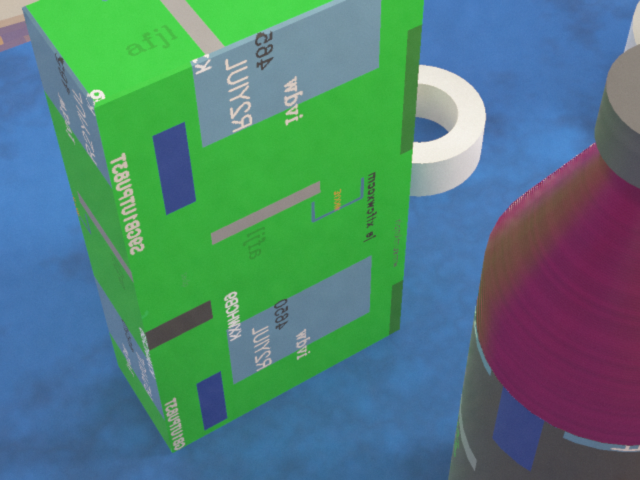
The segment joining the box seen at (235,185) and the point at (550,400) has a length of 10.1 cm.
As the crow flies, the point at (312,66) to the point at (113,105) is 5.4 cm.
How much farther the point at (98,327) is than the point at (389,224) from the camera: 5.5 cm.
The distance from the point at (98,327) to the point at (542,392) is 20.6 cm.
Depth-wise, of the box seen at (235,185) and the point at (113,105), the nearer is the point at (113,105).
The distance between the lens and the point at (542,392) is 26.0 cm.
